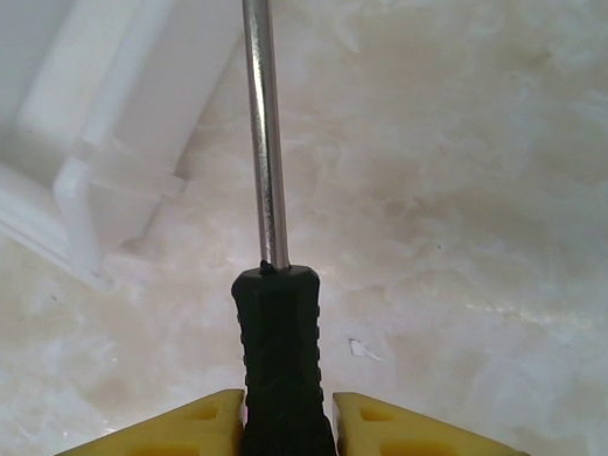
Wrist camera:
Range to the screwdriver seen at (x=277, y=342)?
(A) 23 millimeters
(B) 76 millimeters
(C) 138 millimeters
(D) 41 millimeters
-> B
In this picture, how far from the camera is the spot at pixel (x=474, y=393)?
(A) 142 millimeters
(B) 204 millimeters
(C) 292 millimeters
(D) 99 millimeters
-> B
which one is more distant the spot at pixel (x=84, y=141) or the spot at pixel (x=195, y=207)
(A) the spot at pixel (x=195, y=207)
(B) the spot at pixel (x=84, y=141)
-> A
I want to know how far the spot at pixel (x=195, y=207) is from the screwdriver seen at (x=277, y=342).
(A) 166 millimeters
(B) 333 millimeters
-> A
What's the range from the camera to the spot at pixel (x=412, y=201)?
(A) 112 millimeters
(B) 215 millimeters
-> B
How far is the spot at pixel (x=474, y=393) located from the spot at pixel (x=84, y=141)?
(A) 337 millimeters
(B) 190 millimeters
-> B
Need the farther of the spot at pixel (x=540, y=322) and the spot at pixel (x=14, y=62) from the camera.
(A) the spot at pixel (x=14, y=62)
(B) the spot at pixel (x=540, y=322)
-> A
